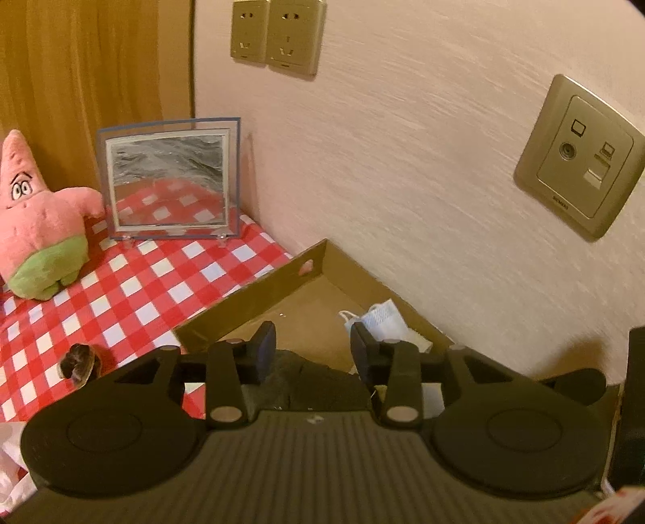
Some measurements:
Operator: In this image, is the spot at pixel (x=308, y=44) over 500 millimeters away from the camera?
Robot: No
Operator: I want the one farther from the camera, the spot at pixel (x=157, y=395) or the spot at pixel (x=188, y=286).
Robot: The spot at pixel (x=188, y=286)
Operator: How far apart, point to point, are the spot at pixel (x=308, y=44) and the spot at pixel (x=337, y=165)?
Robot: 136 millimeters
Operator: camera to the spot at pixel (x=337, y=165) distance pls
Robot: 311 millimeters
